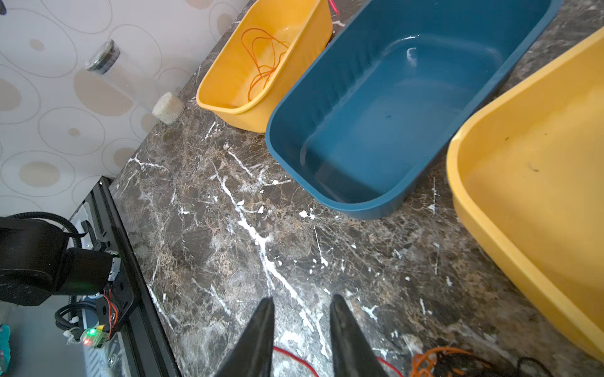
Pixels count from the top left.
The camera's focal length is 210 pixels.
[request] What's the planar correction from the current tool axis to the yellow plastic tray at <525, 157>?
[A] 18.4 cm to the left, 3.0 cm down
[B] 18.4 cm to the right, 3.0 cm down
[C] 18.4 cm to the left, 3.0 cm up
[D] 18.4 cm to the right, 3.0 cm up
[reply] [D]
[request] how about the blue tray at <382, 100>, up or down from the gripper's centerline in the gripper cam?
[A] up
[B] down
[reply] [A]
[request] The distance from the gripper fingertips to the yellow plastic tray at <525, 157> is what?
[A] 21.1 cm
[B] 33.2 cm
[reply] [A]
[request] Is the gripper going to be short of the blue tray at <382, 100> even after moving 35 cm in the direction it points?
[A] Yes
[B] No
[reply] [B]
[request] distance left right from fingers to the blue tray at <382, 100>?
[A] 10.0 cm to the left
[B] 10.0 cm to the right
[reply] [B]
